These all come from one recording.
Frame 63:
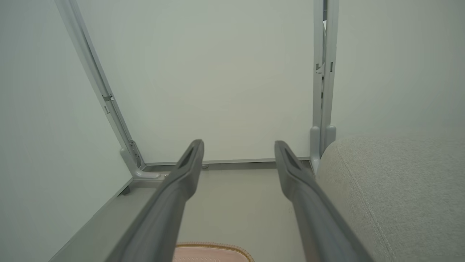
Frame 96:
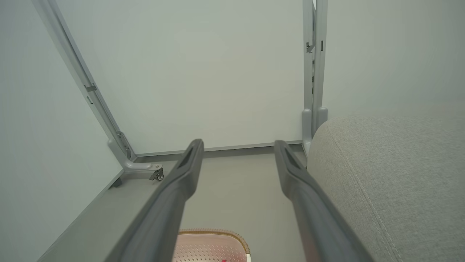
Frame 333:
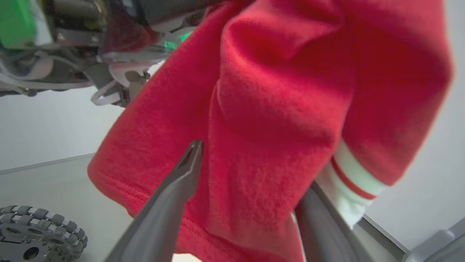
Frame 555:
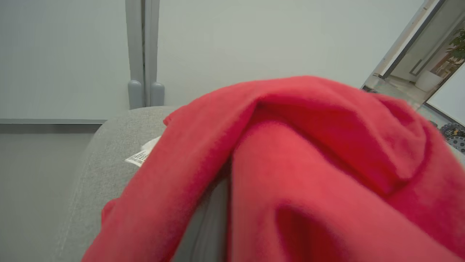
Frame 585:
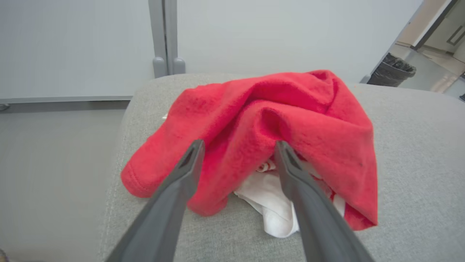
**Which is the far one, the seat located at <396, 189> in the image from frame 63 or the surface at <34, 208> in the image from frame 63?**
the surface at <34, 208> in the image from frame 63

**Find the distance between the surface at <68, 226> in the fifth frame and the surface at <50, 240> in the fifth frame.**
Estimated: 0.044 m.

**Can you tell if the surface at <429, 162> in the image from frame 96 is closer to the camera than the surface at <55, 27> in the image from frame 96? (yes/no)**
Yes.

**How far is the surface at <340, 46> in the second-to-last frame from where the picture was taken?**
The camera is 0.707 m from the surface at <340, 46> in the second-to-last frame.

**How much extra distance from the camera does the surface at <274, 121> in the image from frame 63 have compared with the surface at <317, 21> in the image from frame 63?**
0.182 m more distance.

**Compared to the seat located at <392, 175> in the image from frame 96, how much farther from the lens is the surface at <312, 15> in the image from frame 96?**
0.357 m farther.

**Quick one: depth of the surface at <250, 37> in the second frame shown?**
About 0.676 m.

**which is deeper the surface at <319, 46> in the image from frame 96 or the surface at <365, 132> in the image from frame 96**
The surface at <319, 46> in the image from frame 96 sits farther back.

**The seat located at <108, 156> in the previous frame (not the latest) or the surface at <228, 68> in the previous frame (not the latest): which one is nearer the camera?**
Should be the seat located at <108, 156> in the previous frame (not the latest).

